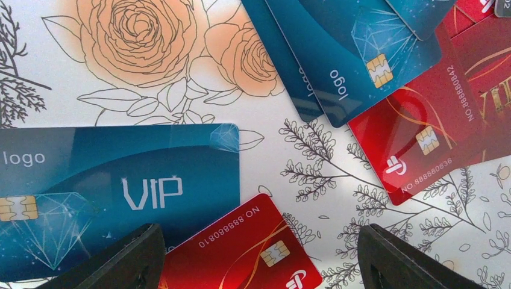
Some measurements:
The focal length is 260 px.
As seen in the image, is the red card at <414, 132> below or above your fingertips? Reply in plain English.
In the image, the red card at <414, 132> is above the fingertips.
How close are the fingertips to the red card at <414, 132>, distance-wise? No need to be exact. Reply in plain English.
The separation between the fingertips and the red card at <414, 132> measures 0.08 m.
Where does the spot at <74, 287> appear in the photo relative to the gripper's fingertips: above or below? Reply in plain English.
The spot at <74, 287> appears below the gripper's fingertips in the photo.
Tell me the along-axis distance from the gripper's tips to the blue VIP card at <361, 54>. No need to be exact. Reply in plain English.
The fingertips would draw even with the blue VIP card at <361, 54> after a forward move of 0.03 m.
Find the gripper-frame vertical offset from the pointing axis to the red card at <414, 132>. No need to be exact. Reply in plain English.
The up/down offset of the red card at <414, 132> from the tool axis, in gripper coordinates, is 0.03 m up.
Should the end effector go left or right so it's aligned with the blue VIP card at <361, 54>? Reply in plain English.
The lateral correction needed for the blue VIP card at <361, 54> is to the right.
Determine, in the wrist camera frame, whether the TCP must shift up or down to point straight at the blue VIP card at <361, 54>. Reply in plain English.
The gripper, to aim squarely at the blue VIP card at <361, 54>, must move in the image up.
